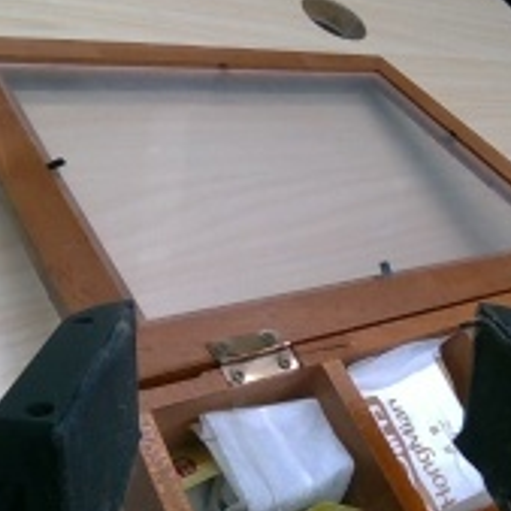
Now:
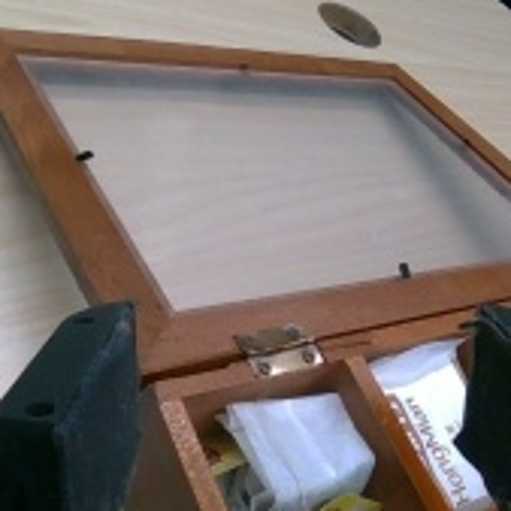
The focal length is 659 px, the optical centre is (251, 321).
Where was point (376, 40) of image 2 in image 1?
[361, 33]
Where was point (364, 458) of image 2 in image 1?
[343, 464]
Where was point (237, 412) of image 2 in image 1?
[210, 422]
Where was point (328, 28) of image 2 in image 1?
[312, 22]
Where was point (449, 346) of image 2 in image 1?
[431, 345]
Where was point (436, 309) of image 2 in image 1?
[418, 308]
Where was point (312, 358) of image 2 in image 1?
[288, 363]
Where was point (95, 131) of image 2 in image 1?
[68, 137]
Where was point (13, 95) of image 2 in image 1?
out of view
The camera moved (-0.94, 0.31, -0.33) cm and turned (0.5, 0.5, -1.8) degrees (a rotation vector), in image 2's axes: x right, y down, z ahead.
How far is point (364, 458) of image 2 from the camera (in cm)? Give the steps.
In image 1: (343, 464)
Lens distortion: small
Without the rotation = (343, 464) rotated by (-0.5, -0.5, 1.8) degrees = (333, 473)
Disparity in x = 333 - 364 = -31 px
Pixels from centre = 333 - 251 = 82 px
Depth = (focal length · move right - pixels from centre · move ahead) / disparity = (659 · (-0.94) - 82 · (-0.33)) / (-31) = (-619.46 - (-27.06)) / (-31) = -592.4 / (-31) = 19.1 cm
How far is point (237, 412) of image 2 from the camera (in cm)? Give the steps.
In image 1: (210, 422)
Lens distortion: small
Without the rotation = (210, 422) rotated by (-0.5, -0.5, 1.8) degrees = (201, 427)
Disparity in x = 201 - 237 = -36 px
Pixels from centre = 201 - 251 = -50 px
Depth = (focal length · move right - pixels from centre · move ahead) / disparity = (659 · (-0.94) - (-50) · (-0.33)) / (-36) = (-619.46 - 16.5) / (-36) = -635.96 / (-36) = 17.7 cm
